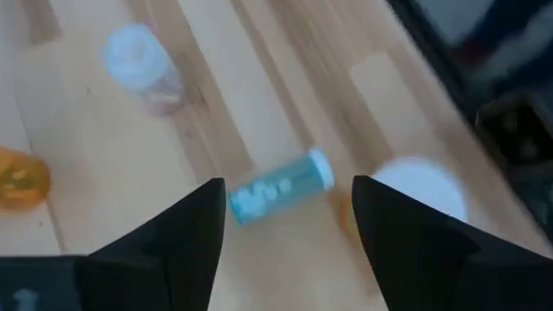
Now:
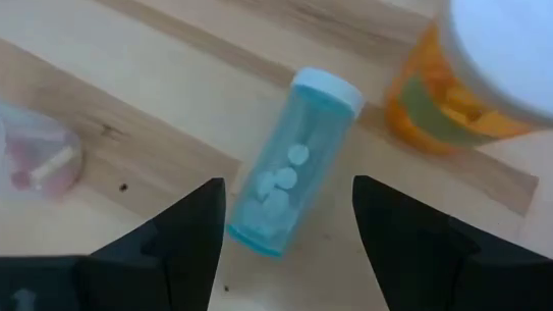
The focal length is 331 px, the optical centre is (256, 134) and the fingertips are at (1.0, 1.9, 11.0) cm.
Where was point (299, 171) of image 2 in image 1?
[279, 194]
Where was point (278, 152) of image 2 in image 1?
[276, 178]
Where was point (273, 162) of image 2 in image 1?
[270, 178]
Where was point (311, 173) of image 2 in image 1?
[284, 199]
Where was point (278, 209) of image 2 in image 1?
[256, 202]
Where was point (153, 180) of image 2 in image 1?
[206, 143]
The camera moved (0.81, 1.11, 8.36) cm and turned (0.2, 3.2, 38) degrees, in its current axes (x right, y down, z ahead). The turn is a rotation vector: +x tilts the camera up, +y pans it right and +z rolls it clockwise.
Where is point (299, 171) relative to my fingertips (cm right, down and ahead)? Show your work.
In image 1: (279, 194)
Lens distortion: small
Without the rotation = (279, 194) rotated by (-0.2, -3.2, -38) degrees = (294, 174)
Parallax in x = 294 - 299 = -5 px, too small to triangulate
Estimated depth ≈ 11.5 cm
Right of the camera = (x - centre x) × depth / focal length = (299 - 256) × 11.5 / 331 = 1.5 cm
Down from the camera = (y - centre y) × depth / focal length = (171 - 134) × 11.5 / 331 = 1.3 cm
Offset = (right, down, depth) - fingertips = (1.5, 1.3, 11.5) - (1.0, 1.9, 11.0) = (0.5, -0.6, 0.5) cm
Between the fingers? maybe
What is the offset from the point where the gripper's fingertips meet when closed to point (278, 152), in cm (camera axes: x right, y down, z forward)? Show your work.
In image 1: (276, 178)
Lens distortion: small, but the shift is too small to rely on once the turn is undone
Estimated depth ≈ 11.8 cm
Right of the camera = (x - centre x) × depth / focal length = (278 - 256) × 11.8 / 331 = 0.8 cm
Down from the camera = (y - centre y) × depth / focal length = (152 - 134) × 11.8 / 331 = 0.6 cm
Offset = (right, down, depth) - fingertips = (0.8, 0.6, 11.8) - (1.0, 1.9, 11.0) = (-0.2, -1.3, 0.8) cm
Between the fingers? maybe
